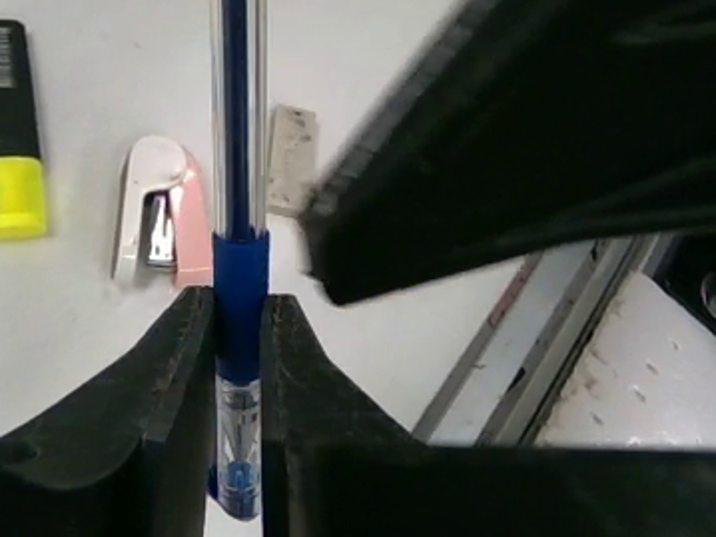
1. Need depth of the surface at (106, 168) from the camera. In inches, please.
13.6 in
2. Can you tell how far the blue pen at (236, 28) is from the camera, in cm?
11.8 cm
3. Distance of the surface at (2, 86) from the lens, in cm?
32.3 cm
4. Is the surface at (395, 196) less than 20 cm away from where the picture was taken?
yes
